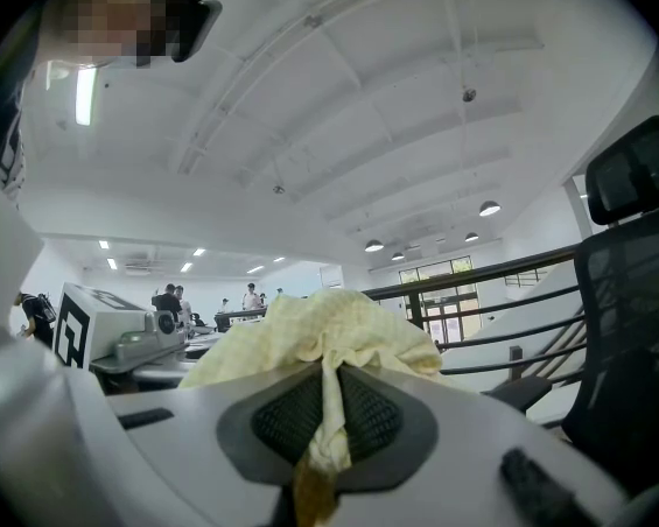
distance camera to pixel [404, 248] ... 20.5 ft
nearer of pixel [310, 353] and pixel [384, 142] ... pixel [310, 353]
direct distance pixel [404, 248]–pixel [310, 353] ... 22.3 ft
farther from camera (pixel [305, 171] vs pixel [326, 194]) ... pixel [326, 194]
depth of pixel [231, 215] ... 10.3 ft
